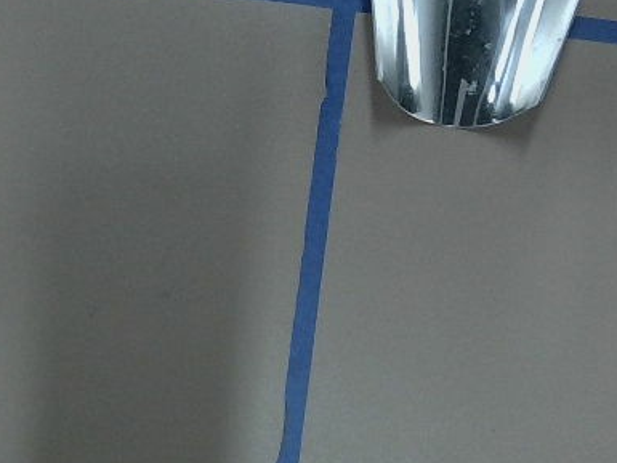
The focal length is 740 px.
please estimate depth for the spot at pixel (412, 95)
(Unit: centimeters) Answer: About 30.8 centimeters.
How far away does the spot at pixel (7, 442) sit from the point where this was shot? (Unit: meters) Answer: That's 0.341 meters.
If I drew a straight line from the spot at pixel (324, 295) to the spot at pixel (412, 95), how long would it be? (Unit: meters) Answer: Somewhere around 0.095 meters.
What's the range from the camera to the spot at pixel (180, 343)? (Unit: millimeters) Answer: The depth is 333 millimeters.
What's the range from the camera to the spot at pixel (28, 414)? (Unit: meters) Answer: 0.340 meters from the camera.
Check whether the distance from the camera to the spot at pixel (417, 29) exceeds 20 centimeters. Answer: yes
